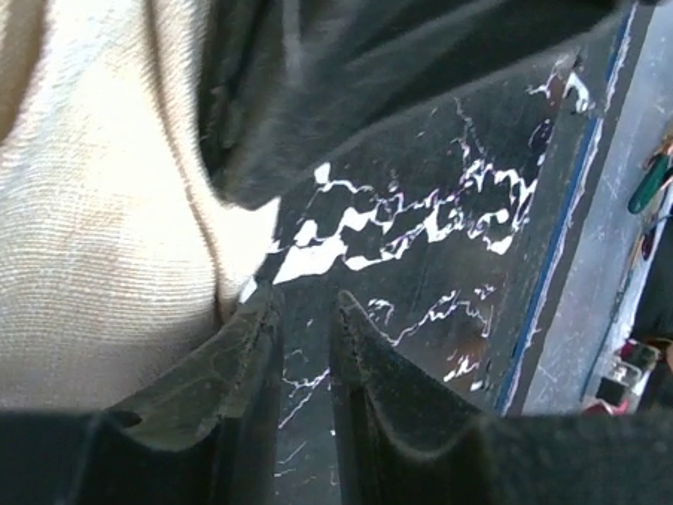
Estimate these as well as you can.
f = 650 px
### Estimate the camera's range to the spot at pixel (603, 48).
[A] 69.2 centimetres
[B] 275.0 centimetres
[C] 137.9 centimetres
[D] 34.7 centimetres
D

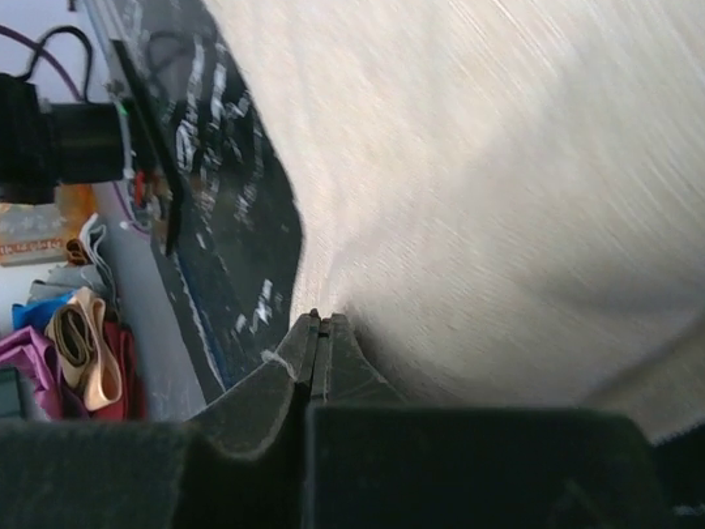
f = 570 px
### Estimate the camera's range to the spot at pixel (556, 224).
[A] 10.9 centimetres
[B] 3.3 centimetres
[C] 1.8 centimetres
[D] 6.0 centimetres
A

